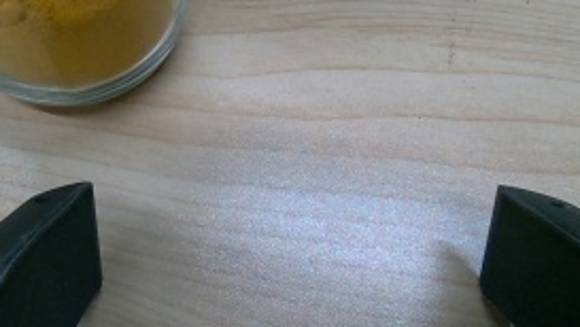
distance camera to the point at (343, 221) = 15.4 centimeters
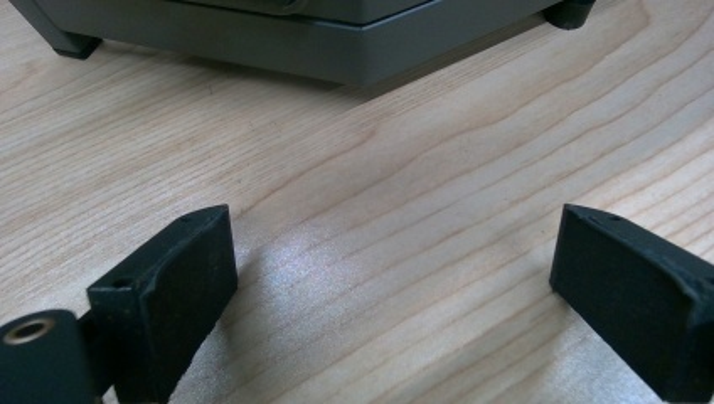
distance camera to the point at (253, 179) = 15.8 centimeters
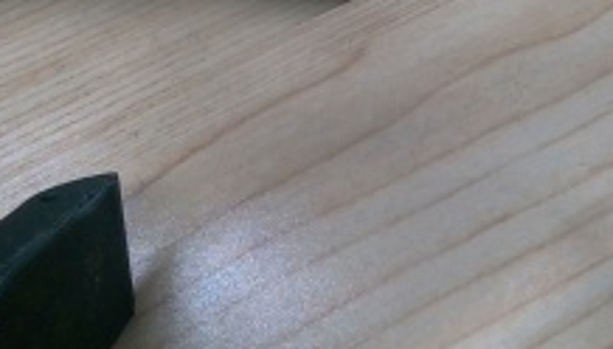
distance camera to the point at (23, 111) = 16.5 centimeters
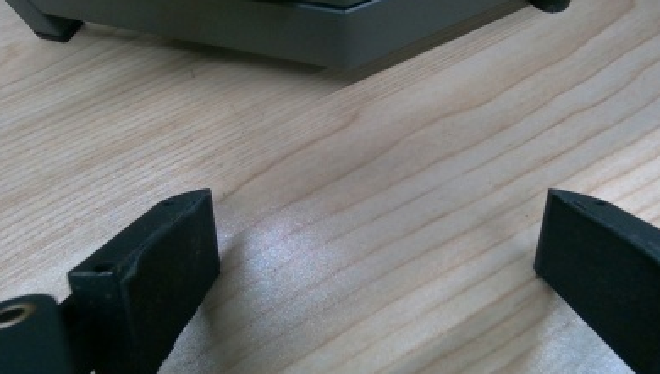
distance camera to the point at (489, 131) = 16.3 centimeters
